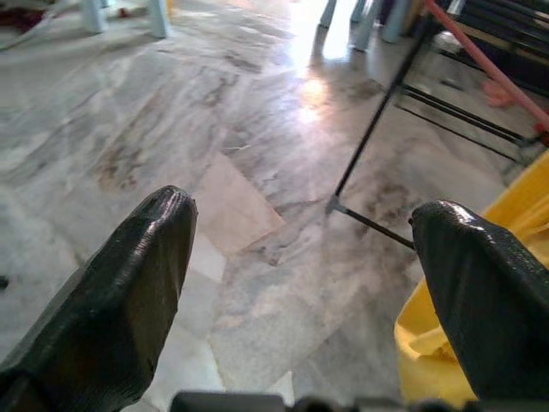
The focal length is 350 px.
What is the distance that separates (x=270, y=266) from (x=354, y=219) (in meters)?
0.306

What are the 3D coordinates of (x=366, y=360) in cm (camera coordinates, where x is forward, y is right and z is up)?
(79.0, 20.8, -36.0)

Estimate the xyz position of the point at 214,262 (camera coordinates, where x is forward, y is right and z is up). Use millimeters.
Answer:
(870, -150, -150)

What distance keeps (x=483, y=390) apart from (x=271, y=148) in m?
1.109

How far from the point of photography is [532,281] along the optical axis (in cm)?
6.2

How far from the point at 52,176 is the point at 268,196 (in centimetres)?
58.5

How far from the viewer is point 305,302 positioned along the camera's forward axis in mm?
849

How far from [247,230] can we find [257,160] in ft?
0.883

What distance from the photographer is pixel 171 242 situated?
0.266 ft

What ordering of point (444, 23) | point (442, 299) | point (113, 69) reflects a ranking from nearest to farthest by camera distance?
point (442, 299), point (444, 23), point (113, 69)

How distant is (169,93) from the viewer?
1230 mm

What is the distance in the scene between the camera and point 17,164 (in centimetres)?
93.8

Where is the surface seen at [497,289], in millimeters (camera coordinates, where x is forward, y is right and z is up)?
(66, 42, -17)

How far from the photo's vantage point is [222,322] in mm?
786

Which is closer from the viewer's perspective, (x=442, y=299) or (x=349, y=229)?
(x=442, y=299)

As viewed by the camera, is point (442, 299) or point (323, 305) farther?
point (323, 305)

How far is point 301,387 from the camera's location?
0.733 m

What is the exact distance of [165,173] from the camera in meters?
1.005

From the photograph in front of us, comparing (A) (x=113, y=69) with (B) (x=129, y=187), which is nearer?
(B) (x=129, y=187)

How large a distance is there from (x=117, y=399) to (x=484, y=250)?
77 millimetres

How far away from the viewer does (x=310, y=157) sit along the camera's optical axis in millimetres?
1164

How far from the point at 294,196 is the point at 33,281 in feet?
2.249

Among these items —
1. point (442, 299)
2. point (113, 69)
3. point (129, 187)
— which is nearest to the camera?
point (442, 299)
